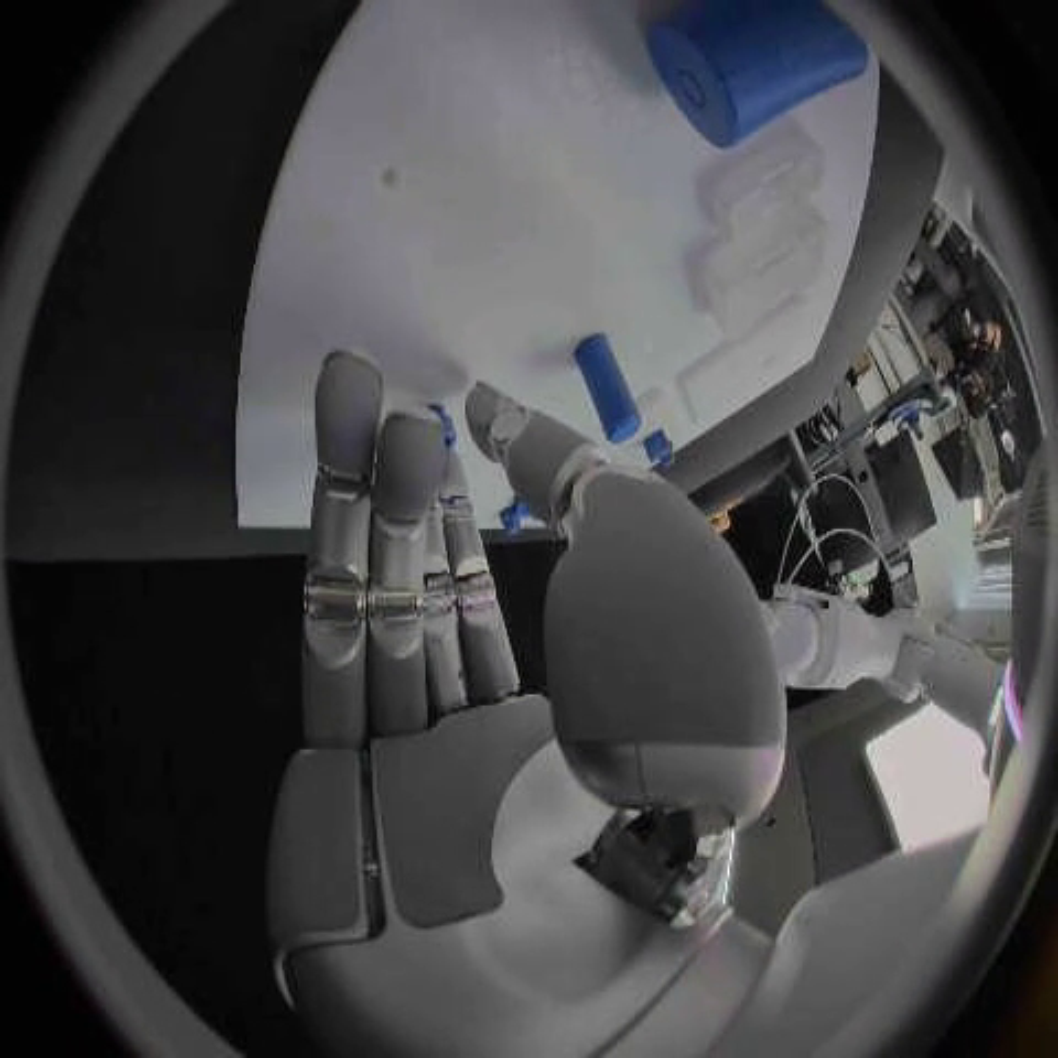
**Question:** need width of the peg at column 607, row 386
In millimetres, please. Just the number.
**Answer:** 16

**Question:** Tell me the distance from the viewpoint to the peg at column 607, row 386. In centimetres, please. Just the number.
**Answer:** 11.2

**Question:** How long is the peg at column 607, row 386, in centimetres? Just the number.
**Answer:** 4.2

